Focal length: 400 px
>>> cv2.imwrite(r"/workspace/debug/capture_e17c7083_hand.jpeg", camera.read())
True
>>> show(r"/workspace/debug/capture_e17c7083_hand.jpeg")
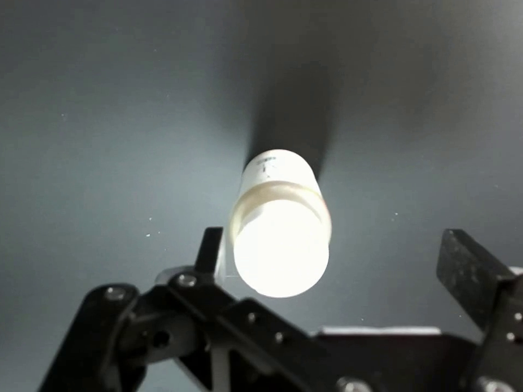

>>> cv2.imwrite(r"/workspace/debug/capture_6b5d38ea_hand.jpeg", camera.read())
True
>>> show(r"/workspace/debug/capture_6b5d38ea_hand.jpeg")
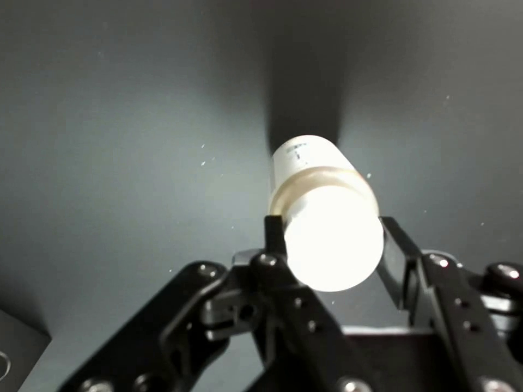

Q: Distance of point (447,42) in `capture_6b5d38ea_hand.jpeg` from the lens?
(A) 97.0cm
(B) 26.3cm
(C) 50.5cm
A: B
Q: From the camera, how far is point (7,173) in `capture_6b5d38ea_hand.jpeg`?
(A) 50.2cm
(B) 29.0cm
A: B
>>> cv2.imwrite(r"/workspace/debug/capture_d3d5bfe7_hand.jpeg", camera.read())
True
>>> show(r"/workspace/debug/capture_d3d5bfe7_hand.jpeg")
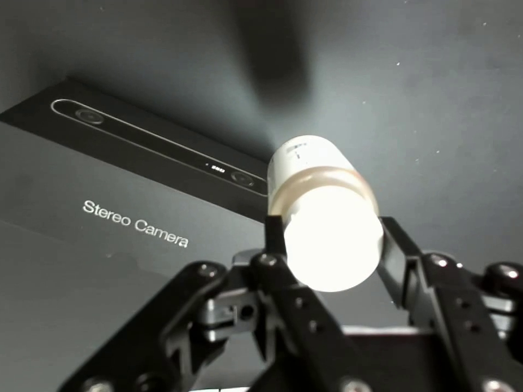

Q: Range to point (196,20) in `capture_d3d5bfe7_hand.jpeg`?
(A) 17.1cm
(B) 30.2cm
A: B
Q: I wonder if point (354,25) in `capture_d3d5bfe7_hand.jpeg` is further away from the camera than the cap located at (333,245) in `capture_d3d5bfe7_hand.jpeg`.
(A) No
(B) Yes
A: B
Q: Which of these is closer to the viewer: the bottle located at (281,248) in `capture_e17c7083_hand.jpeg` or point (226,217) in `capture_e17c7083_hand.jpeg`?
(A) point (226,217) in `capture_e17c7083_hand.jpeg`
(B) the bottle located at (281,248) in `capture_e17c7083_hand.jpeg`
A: B
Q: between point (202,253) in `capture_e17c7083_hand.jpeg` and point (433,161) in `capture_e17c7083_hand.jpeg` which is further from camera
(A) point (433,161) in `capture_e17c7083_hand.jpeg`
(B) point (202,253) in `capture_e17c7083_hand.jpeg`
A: A
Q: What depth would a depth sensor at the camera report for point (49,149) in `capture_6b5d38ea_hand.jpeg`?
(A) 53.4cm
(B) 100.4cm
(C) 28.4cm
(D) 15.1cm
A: C
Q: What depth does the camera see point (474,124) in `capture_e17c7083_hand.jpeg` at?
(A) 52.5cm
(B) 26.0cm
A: B
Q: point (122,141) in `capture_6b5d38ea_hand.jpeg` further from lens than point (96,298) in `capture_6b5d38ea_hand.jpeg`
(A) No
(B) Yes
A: A
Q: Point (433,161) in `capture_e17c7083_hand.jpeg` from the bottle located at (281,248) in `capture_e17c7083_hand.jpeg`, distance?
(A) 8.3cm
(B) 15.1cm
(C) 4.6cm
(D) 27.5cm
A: B
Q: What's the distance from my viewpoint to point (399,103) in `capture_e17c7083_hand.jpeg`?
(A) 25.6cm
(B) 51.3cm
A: A
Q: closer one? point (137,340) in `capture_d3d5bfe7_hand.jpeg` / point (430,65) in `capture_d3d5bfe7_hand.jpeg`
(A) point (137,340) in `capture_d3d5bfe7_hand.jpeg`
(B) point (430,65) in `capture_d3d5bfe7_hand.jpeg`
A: A
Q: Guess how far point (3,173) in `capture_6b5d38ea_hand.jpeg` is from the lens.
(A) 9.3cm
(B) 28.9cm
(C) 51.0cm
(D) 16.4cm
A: B
